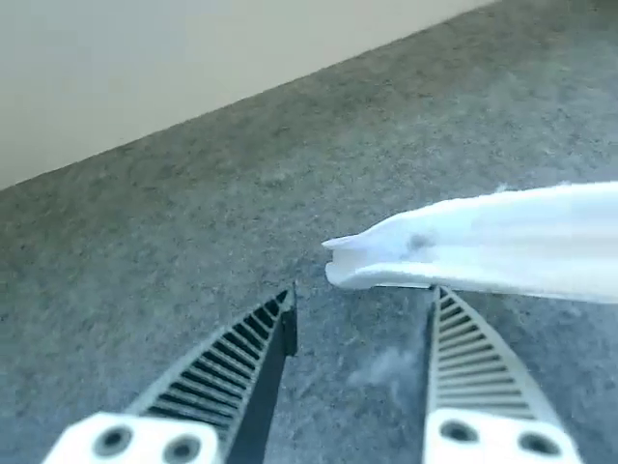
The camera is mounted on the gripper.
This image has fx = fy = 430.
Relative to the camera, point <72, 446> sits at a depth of 0.074 m.
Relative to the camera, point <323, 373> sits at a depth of 0.281 m.
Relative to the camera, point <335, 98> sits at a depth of 0.459 m.
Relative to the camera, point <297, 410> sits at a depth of 0.269 m.
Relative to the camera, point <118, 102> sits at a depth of 0.402 m.
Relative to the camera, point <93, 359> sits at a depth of 0.318 m.
